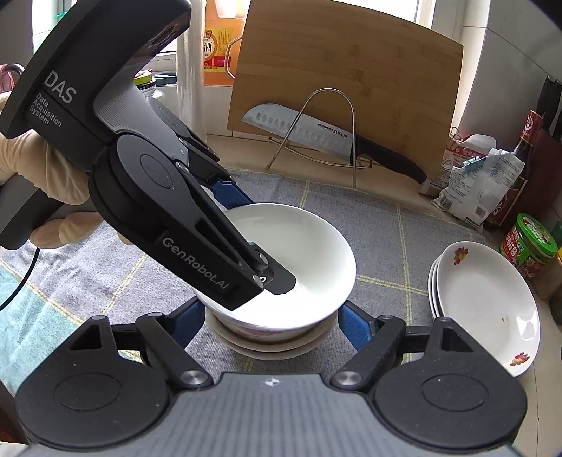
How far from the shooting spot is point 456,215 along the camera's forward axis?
14.45 inches

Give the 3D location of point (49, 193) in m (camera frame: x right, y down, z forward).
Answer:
(-0.101, -0.022, 0.084)

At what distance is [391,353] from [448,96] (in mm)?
412

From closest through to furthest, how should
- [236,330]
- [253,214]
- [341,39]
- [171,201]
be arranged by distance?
[171,201] < [236,330] < [253,214] < [341,39]

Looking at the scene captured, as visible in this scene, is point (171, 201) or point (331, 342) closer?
point (171, 201)

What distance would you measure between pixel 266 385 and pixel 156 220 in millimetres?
59

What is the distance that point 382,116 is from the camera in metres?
0.332

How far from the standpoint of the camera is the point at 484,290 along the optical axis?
0.799 feet

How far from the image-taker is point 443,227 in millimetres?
349

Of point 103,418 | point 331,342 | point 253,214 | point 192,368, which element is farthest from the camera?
point 331,342

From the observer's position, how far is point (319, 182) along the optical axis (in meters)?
0.396

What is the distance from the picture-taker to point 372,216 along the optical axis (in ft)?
1.149

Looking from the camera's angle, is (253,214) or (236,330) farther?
(253,214)

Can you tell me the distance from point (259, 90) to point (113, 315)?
358mm

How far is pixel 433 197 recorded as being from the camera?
0.406m

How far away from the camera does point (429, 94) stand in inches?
11.75

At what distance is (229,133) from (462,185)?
44.3 cm

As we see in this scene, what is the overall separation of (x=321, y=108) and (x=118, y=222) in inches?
13.74

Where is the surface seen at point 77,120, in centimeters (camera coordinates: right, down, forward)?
(-6.7, -4.1, 6.3)

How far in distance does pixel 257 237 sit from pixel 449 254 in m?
0.224

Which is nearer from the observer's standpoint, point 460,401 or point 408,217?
point 460,401

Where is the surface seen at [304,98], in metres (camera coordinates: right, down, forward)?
(0.048, -0.211, 0.343)

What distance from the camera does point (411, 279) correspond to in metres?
0.277
